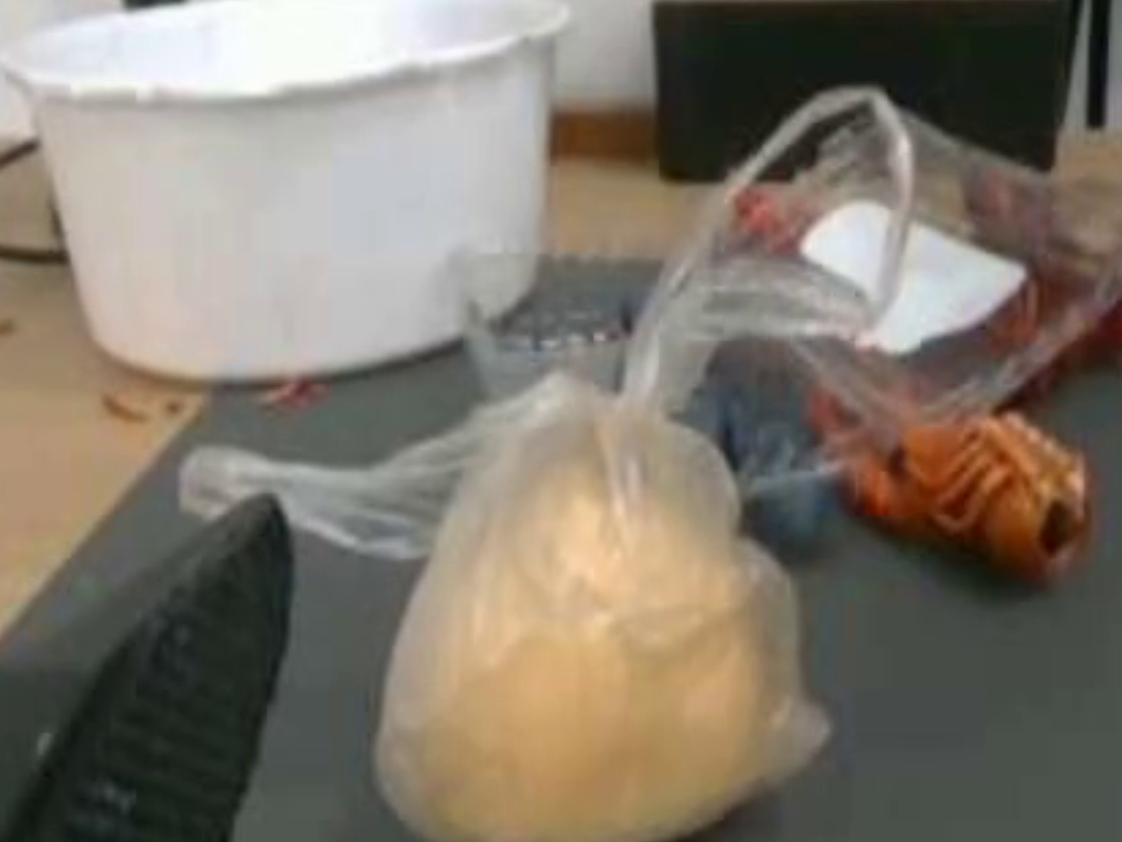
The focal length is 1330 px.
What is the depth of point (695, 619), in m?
0.27
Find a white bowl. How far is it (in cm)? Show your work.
Location: (276, 162)
Opposite edges: (57, 206), (545, 161)
Apparent span = √((545 − 57)² + (206 − 161)²) = 490 px
True span ≈ 18.5 cm
Depth = focal length × true span / apparent span = 1330 × 18.5 / 490 = 50.2 cm
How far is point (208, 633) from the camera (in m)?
0.10
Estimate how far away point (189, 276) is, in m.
0.49
